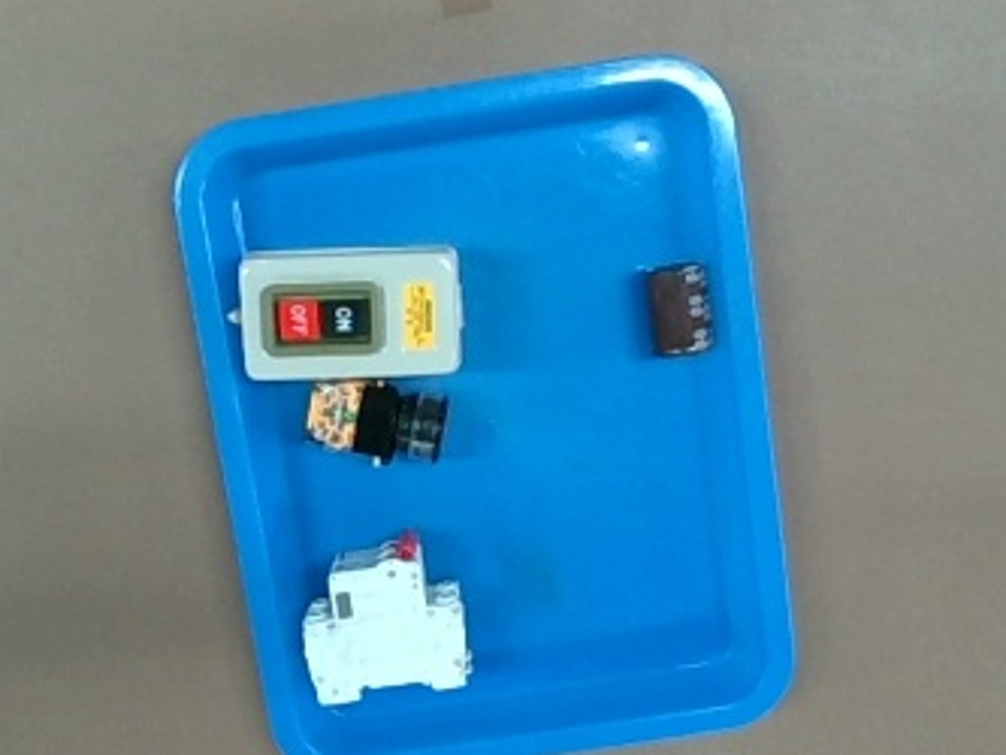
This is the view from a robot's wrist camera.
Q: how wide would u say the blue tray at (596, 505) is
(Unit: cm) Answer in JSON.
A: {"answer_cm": 26.3}
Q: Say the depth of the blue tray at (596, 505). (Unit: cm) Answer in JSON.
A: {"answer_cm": 60.1}
